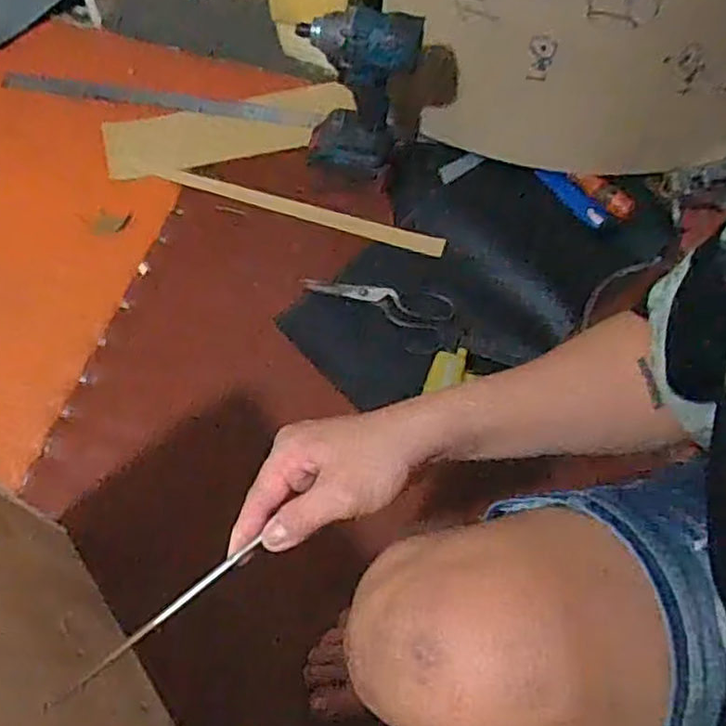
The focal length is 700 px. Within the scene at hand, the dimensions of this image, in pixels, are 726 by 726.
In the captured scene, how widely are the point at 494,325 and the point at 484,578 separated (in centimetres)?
62.1

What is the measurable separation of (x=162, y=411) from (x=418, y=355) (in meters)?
0.34

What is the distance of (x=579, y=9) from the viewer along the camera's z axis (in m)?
0.94

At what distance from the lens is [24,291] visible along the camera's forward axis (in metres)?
0.89

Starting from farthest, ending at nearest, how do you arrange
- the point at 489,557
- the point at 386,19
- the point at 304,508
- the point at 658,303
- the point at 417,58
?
the point at 417,58 → the point at 386,19 → the point at 658,303 → the point at 304,508 → the point at 489,557

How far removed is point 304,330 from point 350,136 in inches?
11.50

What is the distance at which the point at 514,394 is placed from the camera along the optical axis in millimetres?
467

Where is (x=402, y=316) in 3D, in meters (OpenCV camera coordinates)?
(0.053, -0.063, 0.937)

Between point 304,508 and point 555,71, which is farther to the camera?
point 555,71

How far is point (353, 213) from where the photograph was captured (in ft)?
3.30

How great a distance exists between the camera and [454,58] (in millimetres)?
951

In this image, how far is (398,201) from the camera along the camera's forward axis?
40.05 inches

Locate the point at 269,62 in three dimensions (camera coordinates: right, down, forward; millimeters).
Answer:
(-171, -549, 1259)

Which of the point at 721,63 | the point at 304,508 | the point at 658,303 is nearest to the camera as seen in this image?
the point at 304,508

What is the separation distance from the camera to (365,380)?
0.90 metres

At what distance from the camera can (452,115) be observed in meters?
1.01

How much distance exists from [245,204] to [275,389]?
0.29m

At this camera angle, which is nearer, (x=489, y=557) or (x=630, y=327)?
(x=489, y=557)

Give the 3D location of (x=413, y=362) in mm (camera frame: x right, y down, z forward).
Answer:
(66, -1, 914)

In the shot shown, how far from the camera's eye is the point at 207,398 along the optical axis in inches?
33.98

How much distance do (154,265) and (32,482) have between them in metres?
0.32

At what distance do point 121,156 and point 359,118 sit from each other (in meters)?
0.36

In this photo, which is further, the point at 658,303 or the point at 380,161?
the point at 380,161
